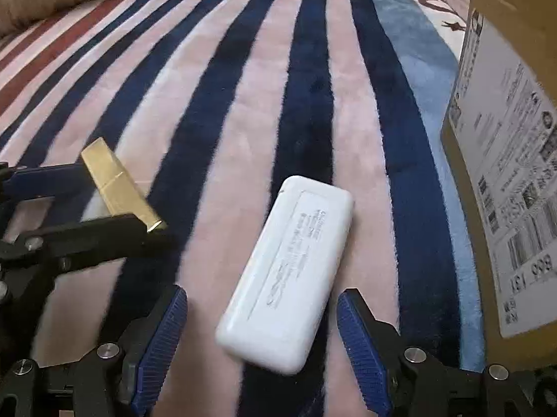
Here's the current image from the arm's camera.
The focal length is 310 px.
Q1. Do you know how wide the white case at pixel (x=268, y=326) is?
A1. about 1.3 inches

